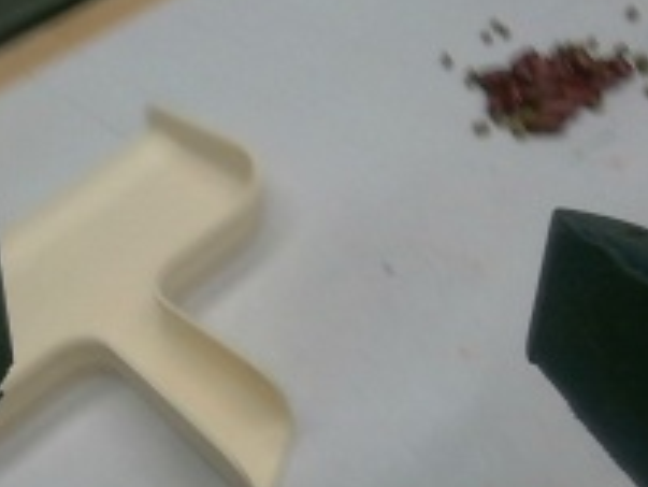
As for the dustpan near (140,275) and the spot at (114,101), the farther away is the spot at (114,101).
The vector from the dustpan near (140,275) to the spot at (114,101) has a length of 5.5 in.
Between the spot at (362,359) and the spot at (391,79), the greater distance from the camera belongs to the spot at (391,79).
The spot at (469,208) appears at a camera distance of 10.7 in.
